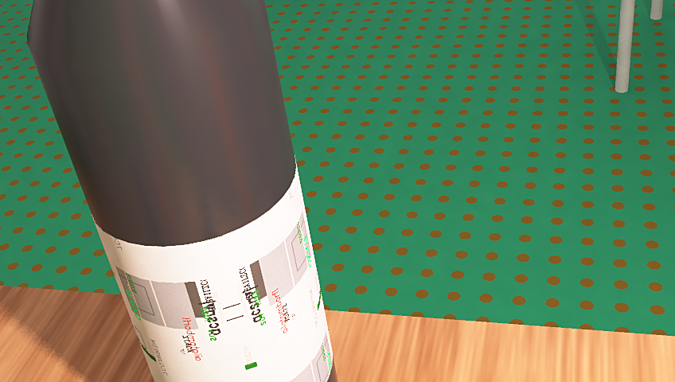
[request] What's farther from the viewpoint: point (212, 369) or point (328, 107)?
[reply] Point (328, 107).
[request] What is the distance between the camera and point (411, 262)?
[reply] 5.0 ft.
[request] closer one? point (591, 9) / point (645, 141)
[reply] Point (645, 141).
